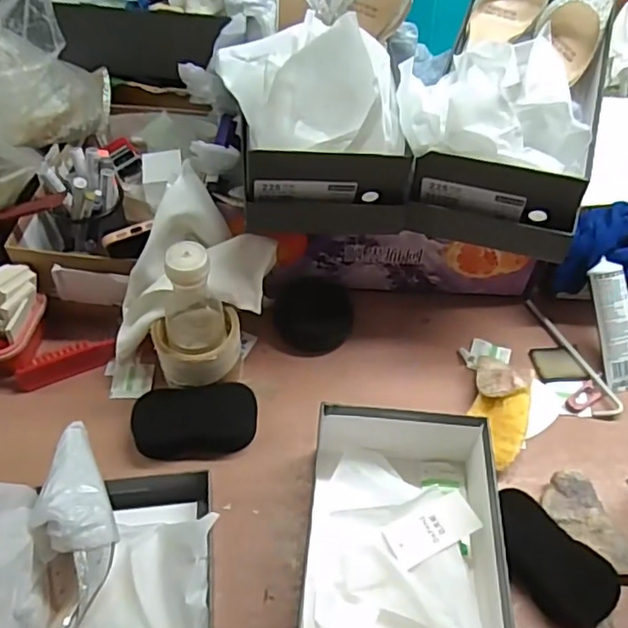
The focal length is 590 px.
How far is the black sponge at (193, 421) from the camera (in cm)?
61.1
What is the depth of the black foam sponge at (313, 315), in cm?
72.0
